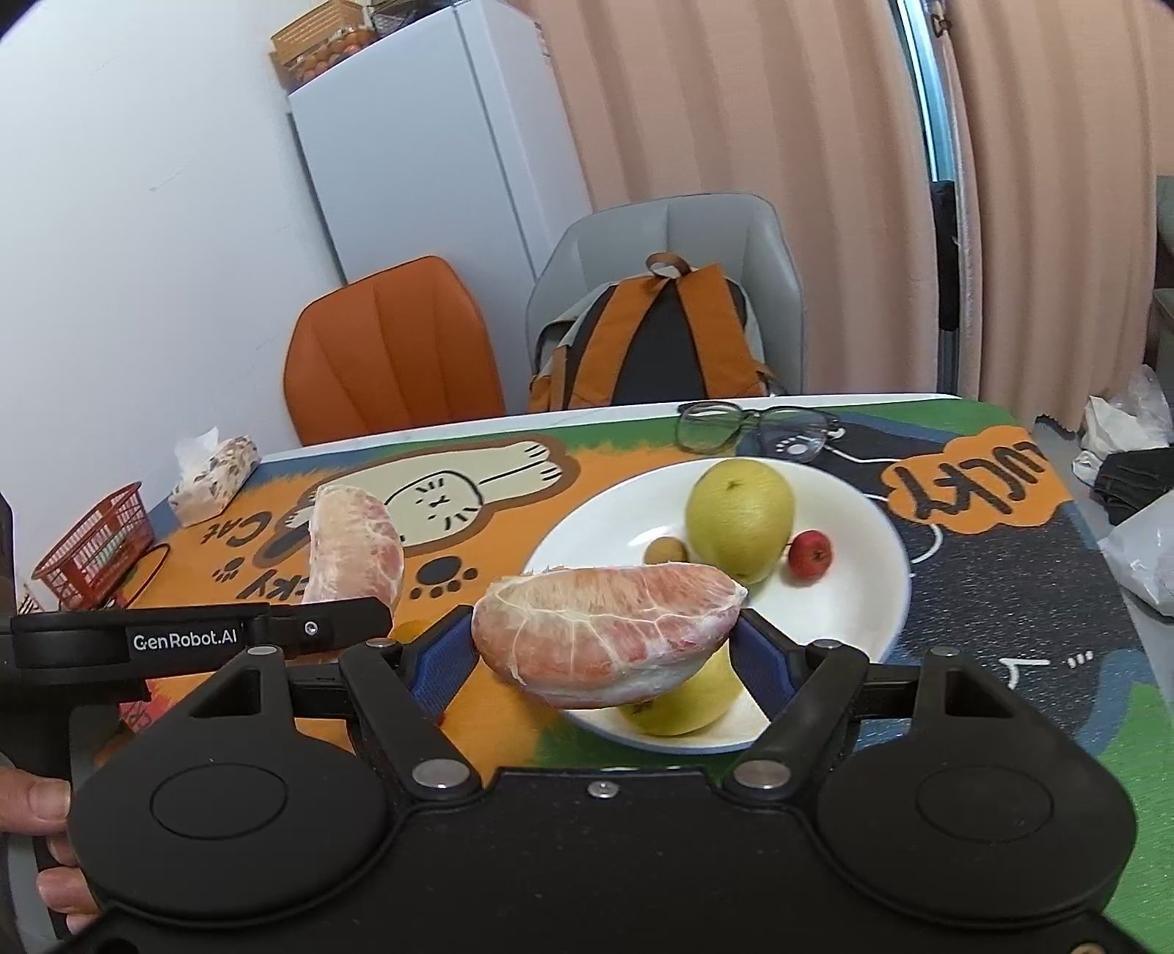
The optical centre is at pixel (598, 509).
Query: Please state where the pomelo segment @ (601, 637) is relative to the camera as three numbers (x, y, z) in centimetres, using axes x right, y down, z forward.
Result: (0.0, 3.3, 11.6)
